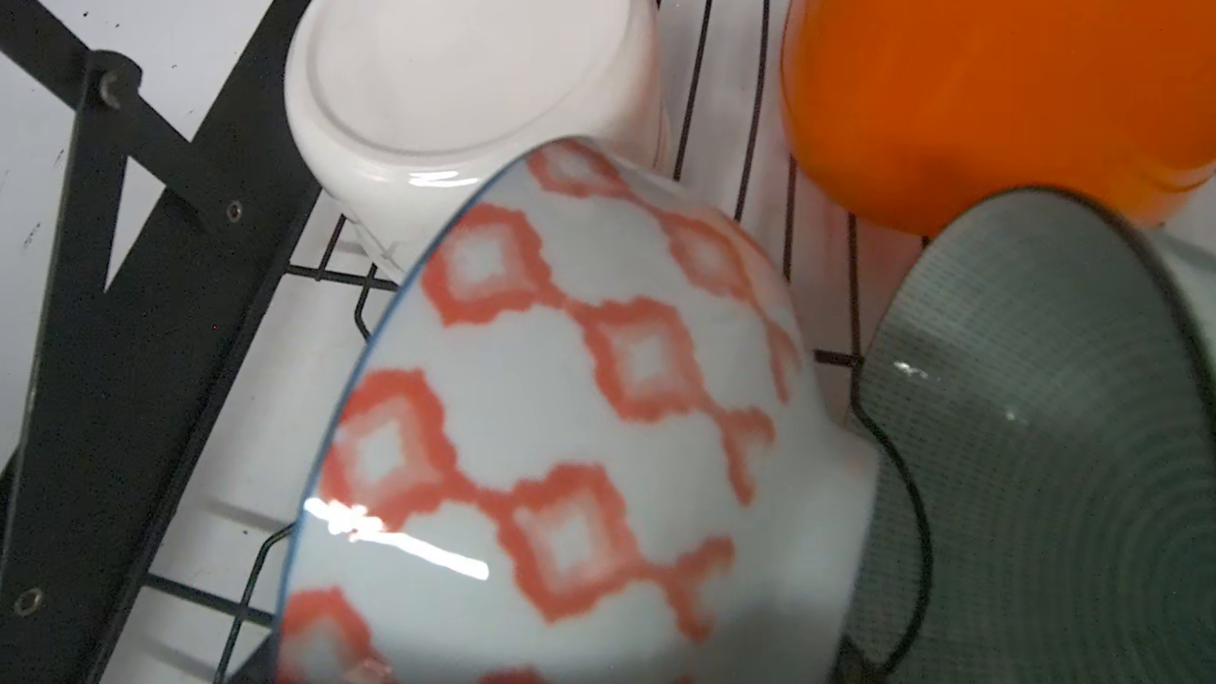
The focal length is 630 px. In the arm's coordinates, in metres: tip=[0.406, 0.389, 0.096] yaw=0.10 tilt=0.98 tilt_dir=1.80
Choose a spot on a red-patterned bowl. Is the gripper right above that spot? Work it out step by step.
Red-patterned bowl: at (588, 503)
Where the gripper would land: (549, 638)
Gap right in the image ≈ 0.011 m
Gap up in the image ≈ 0.011 m
Image right, in the arm's axes = (cos(yaw), sin(yaw)) = (cos(0.10), sin(0.10)) = (0.995, 0.100)
Image up, in the arm's axes = (-sin(yaw), cos(yaw)) = (-0.100, 0.995)
Move = gap right × image right + gap up × image up = 0.011 × (0.995, 0.100) + 0.011 × (-0.100, 0.995) = (0.010, 0.012) m
New position = tip + move = (0.406, 0.389) + (0.010, 0.012) = (0.416, 0.401) m
Distance to move = √(0.010² + 0.012²) = 0.016 m
Lined up (within 0.02 m)? 0.016 < 0.02, so yes
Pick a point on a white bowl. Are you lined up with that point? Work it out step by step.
White bowl: at (475, 37)
Where the gripper would land: (549, 638)
Gap right in the image ≈ -0.020 m
Gap up in the image ≈ 0.128 m
Image right, in the arm's axes = (cos(yaw), sin(yaw)) = (cos(0.10), sin(0.10)) = (0.995, 0.100)
Image up, in the arm's axes = (-sin(yaw), cos(yaw)) = (-0.100, 0.995)
Move = gap right × image right + gap up × image up = -0.020 × (0.995, 0.100) + 0.128 × (-0.100, 0.995) = (-0.033, 0.125) m
New position = tip + move = (0.406, 0.389) + (-0.033, 0.125) = (0.373, 0.514) m
Distance to move = √((-0.033)² + 0.125²) = 0.129 m
Lined up (within 0.02 m)? 0.129 ≥ 0.02, so no
